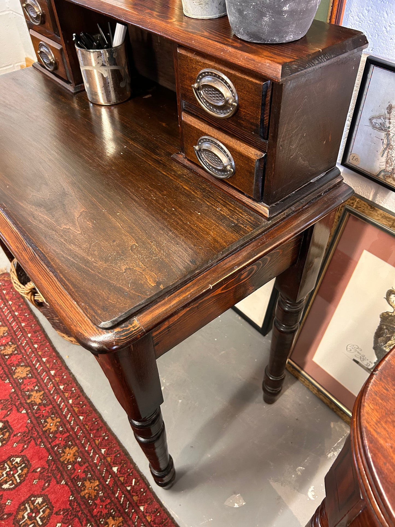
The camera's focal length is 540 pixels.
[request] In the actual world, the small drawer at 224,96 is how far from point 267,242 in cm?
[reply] ~24.9 cm
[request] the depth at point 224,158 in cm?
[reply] ~94.2 cm
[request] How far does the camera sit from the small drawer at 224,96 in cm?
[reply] ~87.4 cm
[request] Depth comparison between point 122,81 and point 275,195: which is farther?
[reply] Point 122,81
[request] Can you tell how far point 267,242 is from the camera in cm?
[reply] ~90.7 cm
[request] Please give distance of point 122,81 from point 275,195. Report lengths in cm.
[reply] ~49.6 cm
